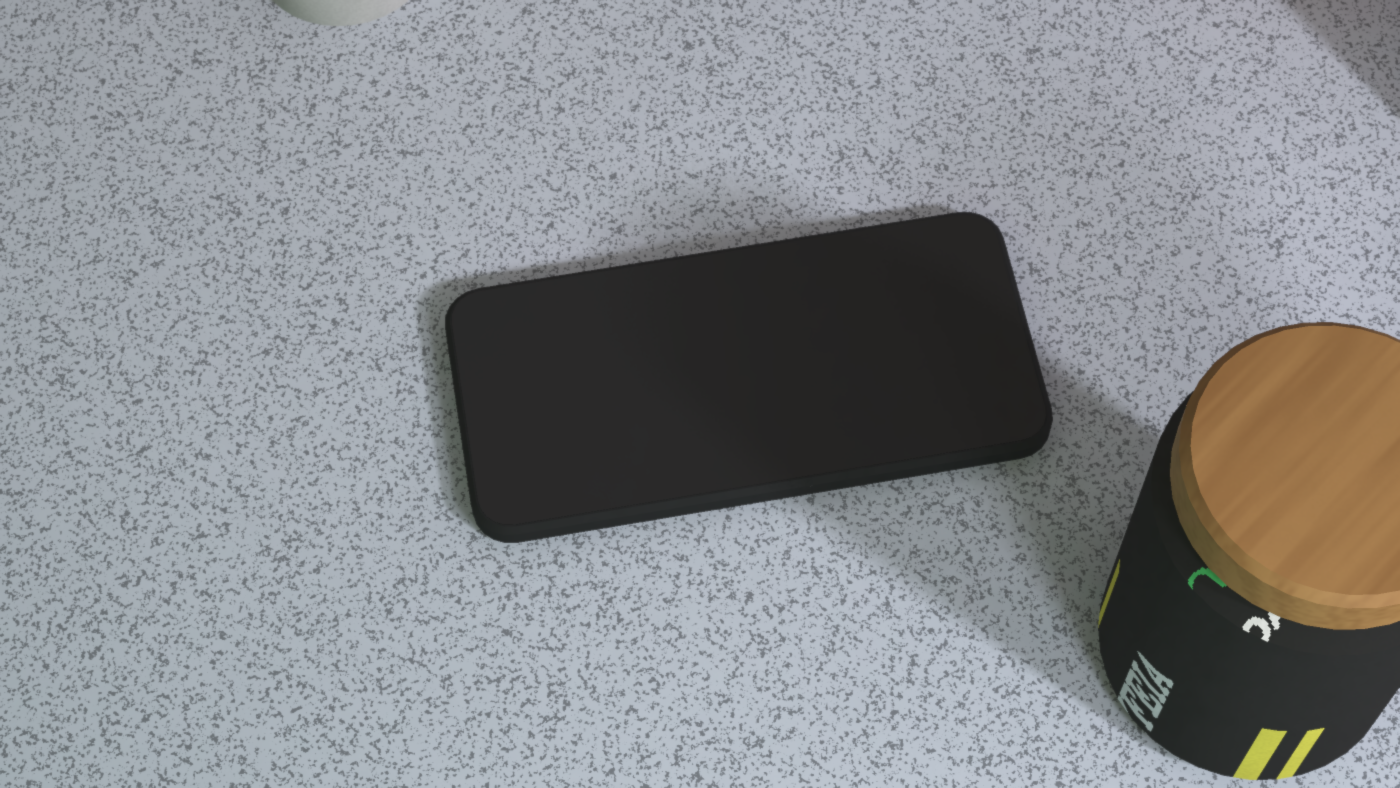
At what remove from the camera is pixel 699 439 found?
580 millimetres

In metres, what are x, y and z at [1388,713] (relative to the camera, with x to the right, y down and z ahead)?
(0.164, 0.076, 0.553)

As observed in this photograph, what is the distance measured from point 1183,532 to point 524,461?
175mm

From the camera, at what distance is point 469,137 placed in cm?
63.3

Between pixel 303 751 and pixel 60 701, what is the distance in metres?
0.061

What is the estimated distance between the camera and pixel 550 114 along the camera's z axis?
0.636 metres

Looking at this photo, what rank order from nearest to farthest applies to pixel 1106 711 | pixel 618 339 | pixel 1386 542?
pixel 1386 542 → pixel 1106 711 → pixel 618 339

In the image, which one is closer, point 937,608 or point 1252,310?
point 937,608

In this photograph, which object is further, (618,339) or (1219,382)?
(618,339)

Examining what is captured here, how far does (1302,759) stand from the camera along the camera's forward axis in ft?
1.734

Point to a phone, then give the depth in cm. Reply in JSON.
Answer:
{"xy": [743, 376], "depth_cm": 58.8}

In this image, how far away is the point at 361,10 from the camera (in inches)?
25.44

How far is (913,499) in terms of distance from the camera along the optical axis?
0.581 meters

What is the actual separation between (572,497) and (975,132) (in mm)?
155

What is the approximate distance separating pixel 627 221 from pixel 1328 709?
22.7 centimetres

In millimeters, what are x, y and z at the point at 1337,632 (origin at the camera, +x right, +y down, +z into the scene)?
(129, 48, 468)

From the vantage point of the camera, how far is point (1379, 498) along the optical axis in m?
0.464

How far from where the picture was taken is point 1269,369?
1.567 feet
